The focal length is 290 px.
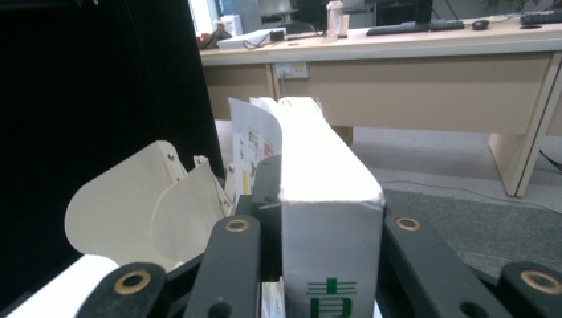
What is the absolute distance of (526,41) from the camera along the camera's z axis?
1066 mm

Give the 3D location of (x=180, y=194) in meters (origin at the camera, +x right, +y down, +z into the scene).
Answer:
(-0.103, 0.036, 0.299)

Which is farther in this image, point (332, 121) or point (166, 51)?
point (332, 121)

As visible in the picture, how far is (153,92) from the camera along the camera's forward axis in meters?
1.327

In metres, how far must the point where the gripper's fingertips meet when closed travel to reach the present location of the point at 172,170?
0.297

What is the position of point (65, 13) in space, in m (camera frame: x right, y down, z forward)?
(-0.785, -0.533, 1.045)

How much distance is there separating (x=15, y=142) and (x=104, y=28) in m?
0.556

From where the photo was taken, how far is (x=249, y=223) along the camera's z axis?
7.5 cm

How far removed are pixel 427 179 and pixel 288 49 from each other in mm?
1051

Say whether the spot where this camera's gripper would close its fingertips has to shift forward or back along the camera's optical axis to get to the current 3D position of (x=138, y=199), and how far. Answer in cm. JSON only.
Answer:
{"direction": "forward", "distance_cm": 22.4}

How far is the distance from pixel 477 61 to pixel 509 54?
0.103 metres

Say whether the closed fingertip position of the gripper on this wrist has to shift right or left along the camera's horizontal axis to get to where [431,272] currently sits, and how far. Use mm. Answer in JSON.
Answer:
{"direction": "right", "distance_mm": 21}

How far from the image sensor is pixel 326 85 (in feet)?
4.839

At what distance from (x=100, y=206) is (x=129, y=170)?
1.91 inches

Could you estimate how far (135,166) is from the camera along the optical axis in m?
0.330

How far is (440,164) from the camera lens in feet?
5.671

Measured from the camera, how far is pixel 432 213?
137.8cm

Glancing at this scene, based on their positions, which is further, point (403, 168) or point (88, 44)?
point (403, 168)

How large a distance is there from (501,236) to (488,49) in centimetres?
77.1

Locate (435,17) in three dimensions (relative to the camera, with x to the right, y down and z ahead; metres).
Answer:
(0.903, -0.828, 1.670)

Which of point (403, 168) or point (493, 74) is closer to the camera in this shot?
point (493, 74)

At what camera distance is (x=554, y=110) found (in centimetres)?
116.7

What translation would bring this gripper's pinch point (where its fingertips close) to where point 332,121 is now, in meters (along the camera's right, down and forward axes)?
(0.271, -0.215, 1.463)

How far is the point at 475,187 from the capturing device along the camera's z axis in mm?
1511

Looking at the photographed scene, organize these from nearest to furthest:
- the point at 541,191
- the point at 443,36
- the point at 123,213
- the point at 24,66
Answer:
the point at 123,213 → the point at 24,66 → the point at 443,36 → the point at 541,191

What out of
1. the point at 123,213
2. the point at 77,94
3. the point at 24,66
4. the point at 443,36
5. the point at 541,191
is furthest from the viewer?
the point at 541,191

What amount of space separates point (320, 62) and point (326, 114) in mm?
278
